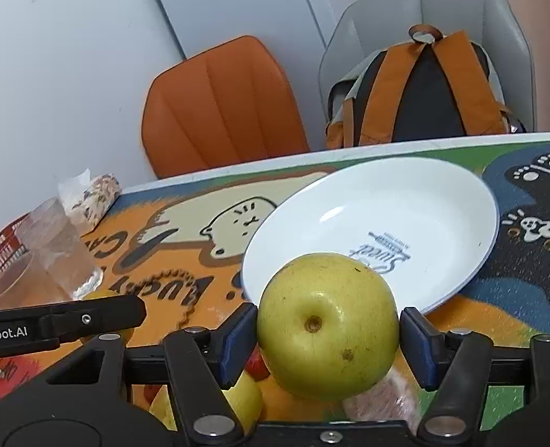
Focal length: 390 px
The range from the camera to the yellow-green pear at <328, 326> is 11.9 cm.
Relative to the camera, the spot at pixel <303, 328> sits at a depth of 12.2 cm.
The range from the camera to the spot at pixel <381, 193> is 36.2 cm.
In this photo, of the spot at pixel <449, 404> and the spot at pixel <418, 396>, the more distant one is the spot at pixel <418, 396>.
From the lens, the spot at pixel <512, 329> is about 21.3 cm away.
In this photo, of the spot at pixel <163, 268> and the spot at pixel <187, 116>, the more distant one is the spot at pixel <187, 116>.
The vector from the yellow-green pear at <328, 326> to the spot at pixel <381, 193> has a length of 26.4 cm.
